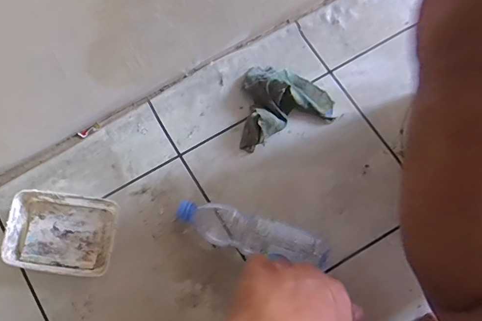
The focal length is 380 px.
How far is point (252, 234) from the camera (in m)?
0.573
